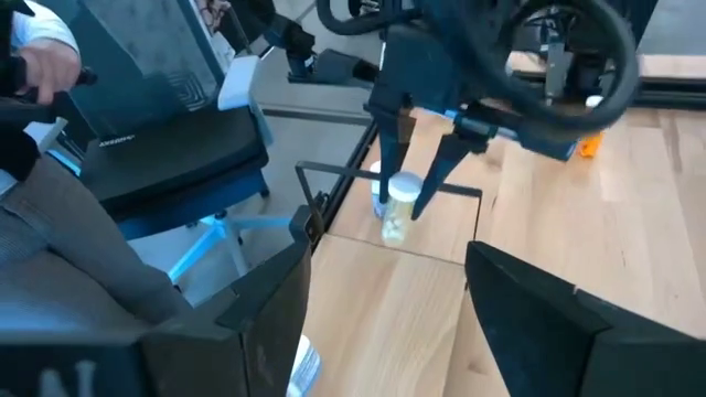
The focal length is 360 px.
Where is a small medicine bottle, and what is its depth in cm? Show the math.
Position in the image: (405, 182)
Edges: (386, 206), (412, 212)
Apparent size = √((412 - 386)² + (212 - 206)²) = 27 px
Actual size ≈ 2.0 cm
Distance from the camera = focal length × actual size / apparent size = 360 × 2.0 / 27 = 26.7 cm
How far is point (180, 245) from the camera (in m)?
1.59
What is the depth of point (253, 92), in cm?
104.4
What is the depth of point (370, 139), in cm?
70.0
